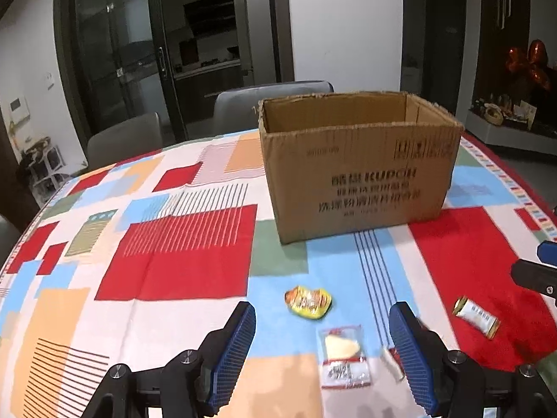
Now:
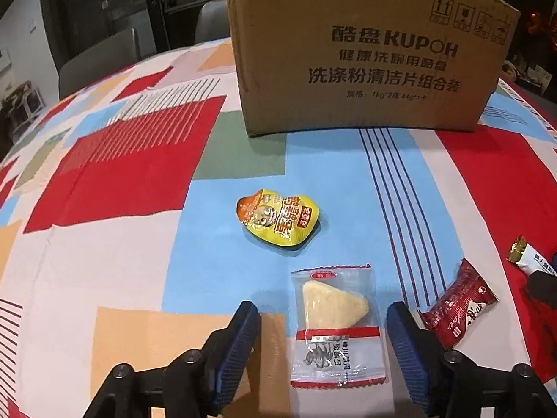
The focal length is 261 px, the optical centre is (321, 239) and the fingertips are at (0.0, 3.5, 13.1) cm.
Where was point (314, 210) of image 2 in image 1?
[328, 297]
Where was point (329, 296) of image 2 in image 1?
[339, 342]
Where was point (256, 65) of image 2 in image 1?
[285, 204]
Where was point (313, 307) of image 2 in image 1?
[331, 348]
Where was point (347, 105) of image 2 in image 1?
[344, 221]
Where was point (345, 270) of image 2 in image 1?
[347, 329]
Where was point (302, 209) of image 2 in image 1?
[321, 297]
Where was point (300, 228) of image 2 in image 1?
[321, 307]
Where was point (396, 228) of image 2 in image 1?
[376, 302]
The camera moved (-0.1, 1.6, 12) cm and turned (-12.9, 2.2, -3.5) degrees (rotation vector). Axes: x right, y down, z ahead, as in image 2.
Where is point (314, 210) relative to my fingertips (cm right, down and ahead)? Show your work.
In image 1: (328, 297)
Lens distortion: too large to triangulate
Depth ≈ 14.6 cm
Right of the camera = (x - centre x) · depth / focal length = (314 - 321) · 14.6 / 261 = -0.4 cm
Down from the camera = (y - centre y) · depth / focal length = (210 - 239) · 14.6 / 261 = -1.6 cm
From the fingertips = (right, down, depth) - fingertips = (-0.4, -1.6, 14.6) - (0.0, 3.5, 13.1) = (-0.4, -5.1, 1.5) cm
Would the fingertips close on that exact spot? no
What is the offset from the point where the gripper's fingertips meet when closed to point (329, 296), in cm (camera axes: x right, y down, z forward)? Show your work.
In image 1: (339, 342)
Lens distortion: too large to triangulate
Depth ≈ 12.4 cm
Right of the camera = (x - centre x) · depth / focal length = (329 - 321) · 12.4 / 261 = 0.4 cm
Down from the camera = (y - centre y) · depth / focal length = (296 - 239) · 12.4 / 261 = 2.7 cm
From the fingertips = (right, down, depth) - fingertips = (0.4, 2.7, 12.4) - (0.0, 3.5, 13.1) = (0.4, -0.8, -0.7) cm
Would the fingertips close on that exact spot? yes
